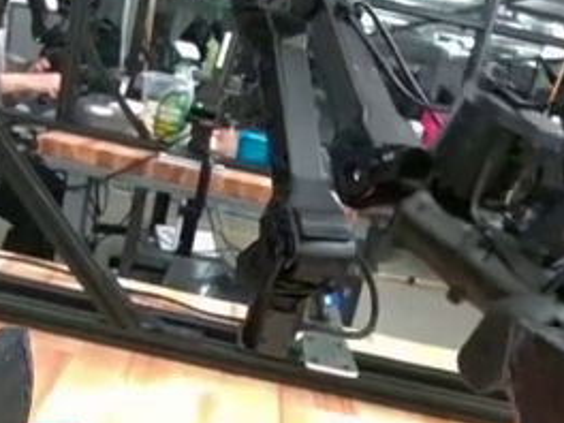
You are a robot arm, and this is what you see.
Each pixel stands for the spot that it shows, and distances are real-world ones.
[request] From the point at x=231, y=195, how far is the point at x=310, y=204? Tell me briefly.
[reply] Straight line: 1002 mm.
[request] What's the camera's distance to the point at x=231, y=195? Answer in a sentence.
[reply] The point at x=231, y=195 sits about 1603 mm away.
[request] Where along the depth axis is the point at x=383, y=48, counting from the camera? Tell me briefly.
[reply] Maybe 613 mm.
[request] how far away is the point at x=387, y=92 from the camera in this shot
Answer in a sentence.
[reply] It's roughly 573 mm from the lens.
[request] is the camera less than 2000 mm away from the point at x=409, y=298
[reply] No.
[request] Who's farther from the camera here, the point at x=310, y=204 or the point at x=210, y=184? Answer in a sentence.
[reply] The point at x=210, y=184 is the more distant one.
